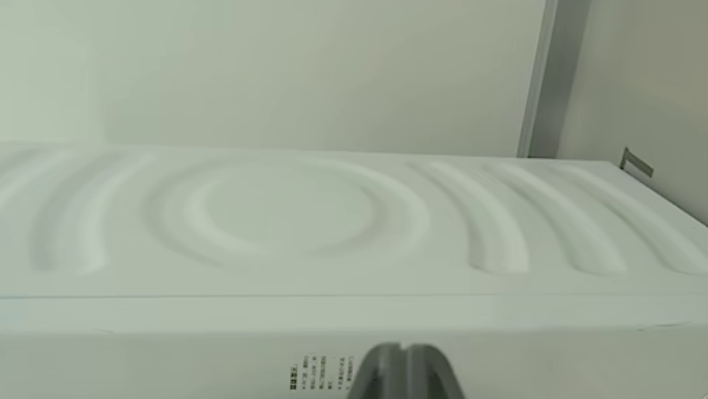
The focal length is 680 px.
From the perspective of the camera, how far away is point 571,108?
1.027 meters

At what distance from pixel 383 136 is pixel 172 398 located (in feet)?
2.059

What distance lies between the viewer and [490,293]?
18.20 inches

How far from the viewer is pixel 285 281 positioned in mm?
446

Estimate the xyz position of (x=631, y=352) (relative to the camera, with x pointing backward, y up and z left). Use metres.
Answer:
(-0.461, -0.106, -0.193)

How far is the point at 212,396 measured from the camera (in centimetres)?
43.7

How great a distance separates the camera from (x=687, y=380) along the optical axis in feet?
1.571

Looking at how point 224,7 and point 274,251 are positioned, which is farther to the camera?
point 224,7

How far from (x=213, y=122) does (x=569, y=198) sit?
0.516 metres

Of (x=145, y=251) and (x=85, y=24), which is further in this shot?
(x=85, y=24)

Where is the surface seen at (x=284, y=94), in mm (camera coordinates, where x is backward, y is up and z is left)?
(-956, 138, 95)

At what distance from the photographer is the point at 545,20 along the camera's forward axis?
0.971m

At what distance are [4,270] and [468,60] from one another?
2.301 feet

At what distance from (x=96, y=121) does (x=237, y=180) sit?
17.23 inches

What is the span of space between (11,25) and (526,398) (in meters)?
0.753

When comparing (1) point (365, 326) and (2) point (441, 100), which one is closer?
(1) point (365, 326)

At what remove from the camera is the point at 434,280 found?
46.8 cm

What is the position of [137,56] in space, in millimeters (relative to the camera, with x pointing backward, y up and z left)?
(-909, 179, 275)

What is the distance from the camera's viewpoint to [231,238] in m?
0.487

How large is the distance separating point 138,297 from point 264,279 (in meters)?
0.079

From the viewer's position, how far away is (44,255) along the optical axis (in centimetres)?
44.2
